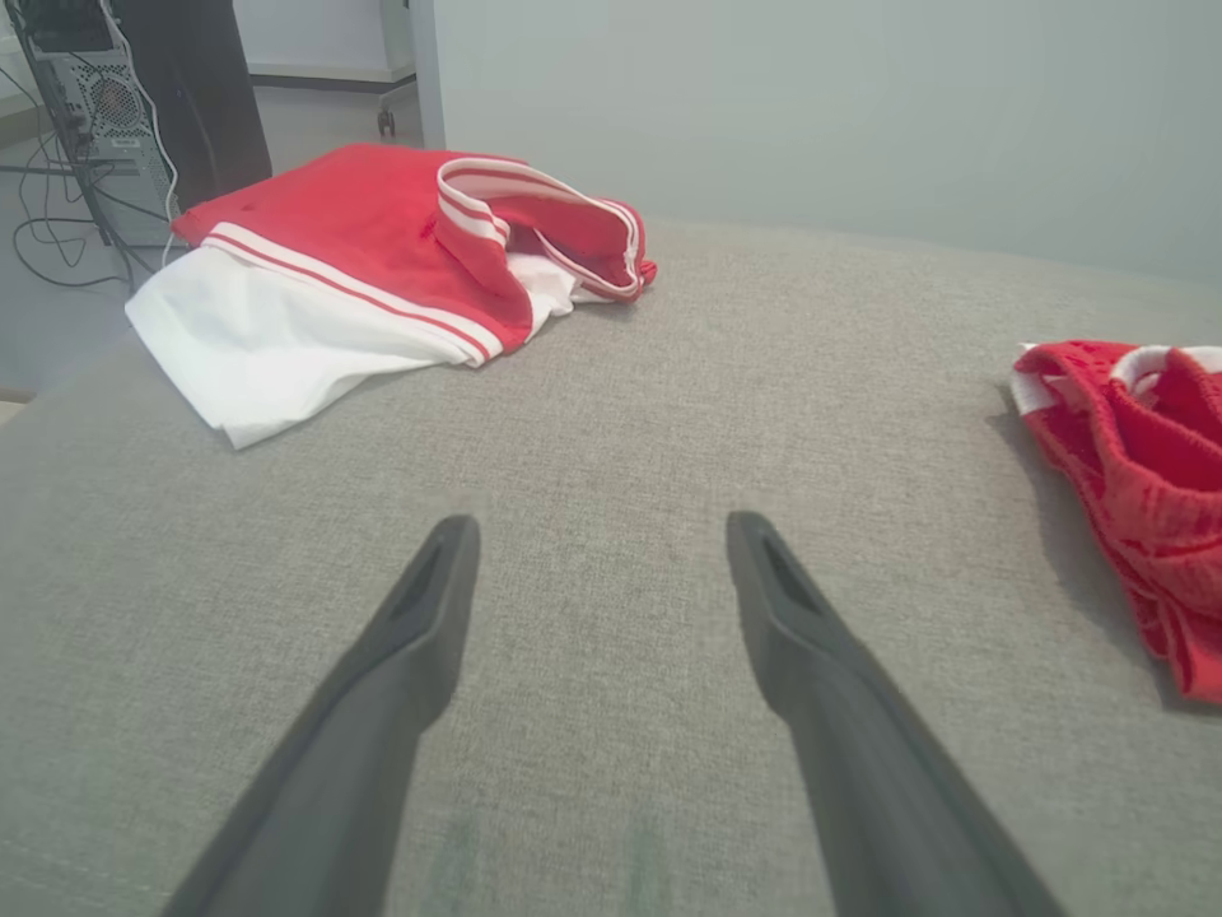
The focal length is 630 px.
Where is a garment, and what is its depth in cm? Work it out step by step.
Position in the image: (390, 263)
Edges: (148, 347), (584, 196)
Span in the image = sqrt((584 - 148)^2 + (347 - 196)^2) = 461 px
Physical span: about 20.8 cm
Depth = focal length * physical span / span in the image = 630 * 20.8 / 461 = 28.4 cm
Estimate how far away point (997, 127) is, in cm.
64.4
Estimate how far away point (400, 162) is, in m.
0.341
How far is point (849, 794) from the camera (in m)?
0.062
